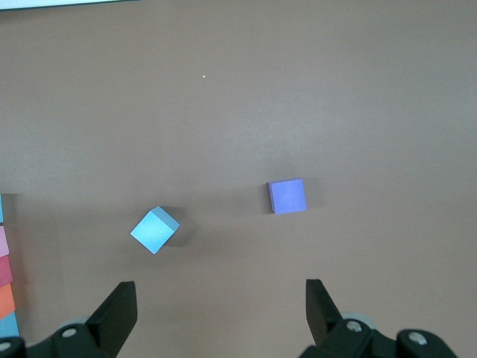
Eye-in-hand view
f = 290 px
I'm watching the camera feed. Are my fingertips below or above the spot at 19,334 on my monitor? above
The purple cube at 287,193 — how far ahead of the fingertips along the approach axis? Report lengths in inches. around 14.8 in
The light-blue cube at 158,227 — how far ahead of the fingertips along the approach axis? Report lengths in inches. around 14.8 in
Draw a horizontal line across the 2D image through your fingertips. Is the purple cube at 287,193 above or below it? above
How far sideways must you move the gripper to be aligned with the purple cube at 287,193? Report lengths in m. right 0.102 m
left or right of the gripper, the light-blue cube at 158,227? left
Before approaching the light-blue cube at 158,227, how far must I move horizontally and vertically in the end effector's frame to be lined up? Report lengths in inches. left 5.5 in and down 2.8 in
